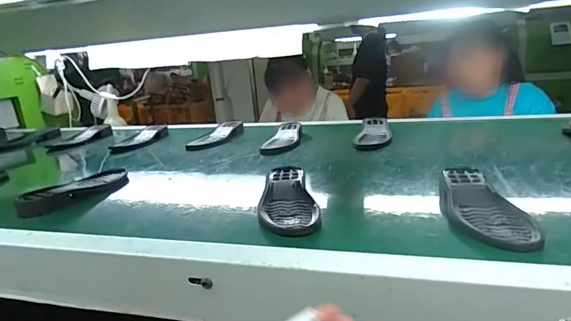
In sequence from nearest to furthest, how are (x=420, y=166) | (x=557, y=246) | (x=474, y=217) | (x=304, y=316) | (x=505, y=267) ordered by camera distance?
1. (x=304, y=316)
2. (x=505, y=267)
3. (x=557, y=246)
4. (x=474, y=217)
5. (x=420, y=166)

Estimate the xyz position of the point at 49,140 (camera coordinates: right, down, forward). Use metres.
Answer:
(-0.804, -0.065, 1.427)

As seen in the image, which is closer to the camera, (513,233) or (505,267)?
(505,267)

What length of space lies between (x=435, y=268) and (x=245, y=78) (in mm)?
2143

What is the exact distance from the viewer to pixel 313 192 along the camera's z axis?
58.9 cm

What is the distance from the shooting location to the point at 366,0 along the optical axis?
1.138 m

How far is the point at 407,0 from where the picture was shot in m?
1.135

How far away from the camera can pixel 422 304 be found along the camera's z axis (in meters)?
0.359

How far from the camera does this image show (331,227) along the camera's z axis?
501mm

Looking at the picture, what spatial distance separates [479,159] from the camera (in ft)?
2.329

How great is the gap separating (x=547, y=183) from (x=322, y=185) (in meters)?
0.327

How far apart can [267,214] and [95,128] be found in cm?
100.4

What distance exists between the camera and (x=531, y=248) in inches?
16.13

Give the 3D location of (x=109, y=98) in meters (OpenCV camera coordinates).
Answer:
(-0.734, -0.256, 1.743)

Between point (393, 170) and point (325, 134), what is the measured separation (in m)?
0.323

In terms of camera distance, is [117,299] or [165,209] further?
[165,209]

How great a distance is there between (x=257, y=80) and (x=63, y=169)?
1154 mm

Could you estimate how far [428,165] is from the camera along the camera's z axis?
71.3cm

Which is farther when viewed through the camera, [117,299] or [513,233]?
[117,299]

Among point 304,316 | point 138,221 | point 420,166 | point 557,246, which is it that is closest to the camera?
point 304,316

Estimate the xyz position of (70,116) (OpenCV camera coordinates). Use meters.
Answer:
(-0.908, -0.184, 1.769)

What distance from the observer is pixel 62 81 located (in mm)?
1737

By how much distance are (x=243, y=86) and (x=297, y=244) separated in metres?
2.032
